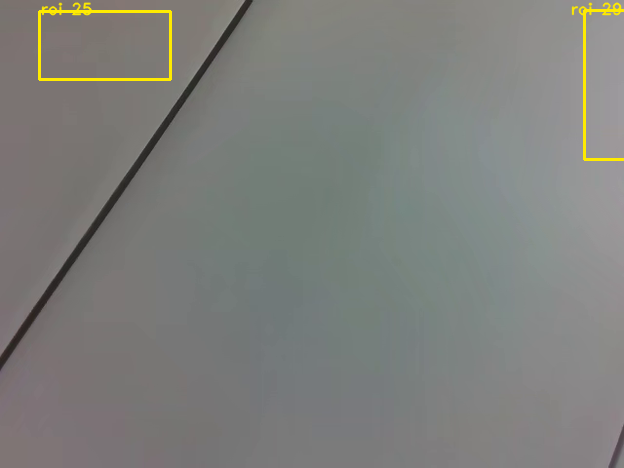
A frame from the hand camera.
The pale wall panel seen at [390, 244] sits seventeen inches from the camera.
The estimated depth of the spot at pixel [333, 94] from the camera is eighteen inches.
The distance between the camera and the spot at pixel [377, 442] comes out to fifteen inches.
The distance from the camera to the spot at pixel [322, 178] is seventeen inches.
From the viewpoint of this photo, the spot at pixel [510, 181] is eighteen inches away.
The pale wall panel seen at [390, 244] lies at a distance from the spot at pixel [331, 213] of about two inches.
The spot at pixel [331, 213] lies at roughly seventeen inches from the camera.
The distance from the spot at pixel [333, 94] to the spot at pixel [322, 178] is three inches.
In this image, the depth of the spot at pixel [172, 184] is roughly seventeen inches.
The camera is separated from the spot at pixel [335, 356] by sixteen inches.
